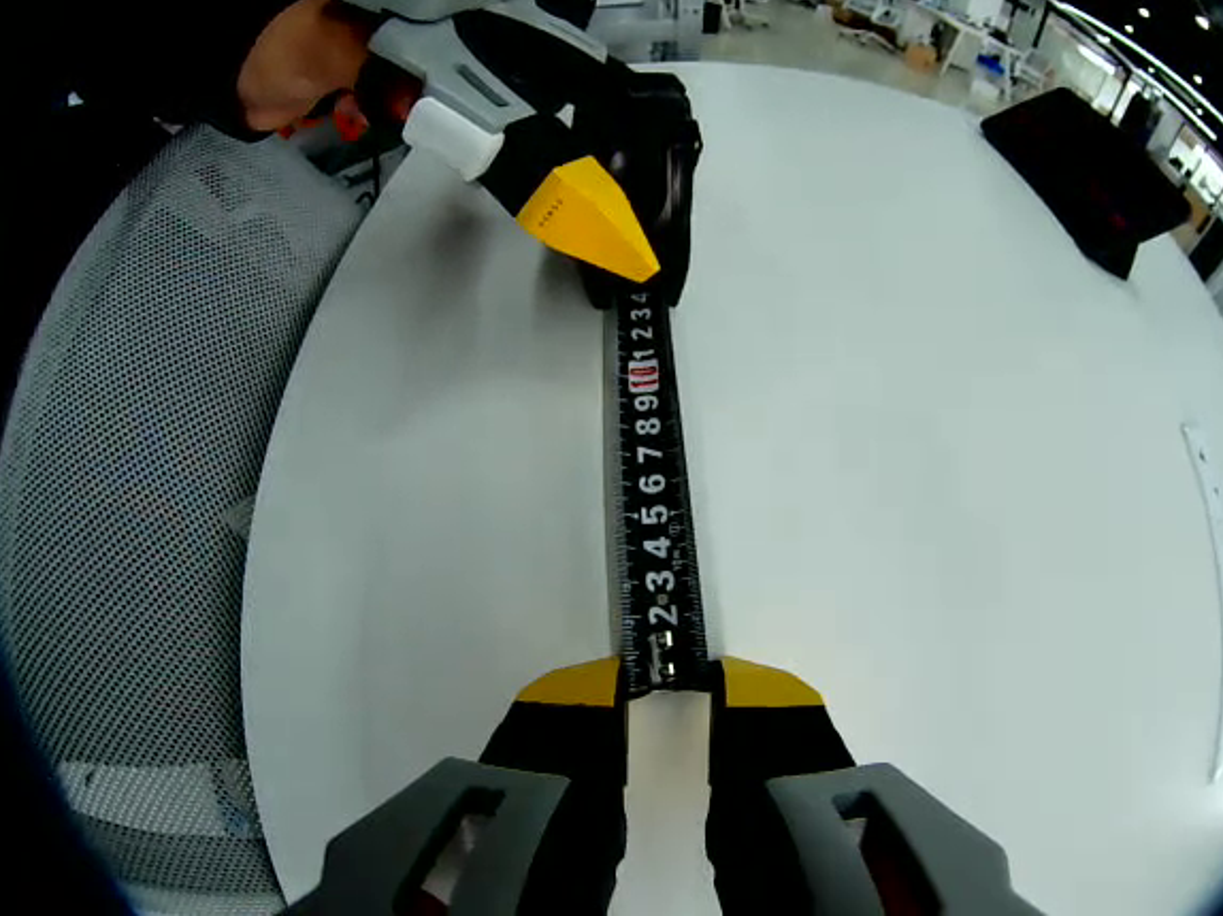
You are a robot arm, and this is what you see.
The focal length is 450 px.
For my lab report, what is the width of the tape measure?

2.1 centimetres

Tell me how far into the scene the tape measure sits, measured from the camera.
(A) 5.1 centimetres
(B) 2.3 centimetres
(C) 11.1 centimetres

C

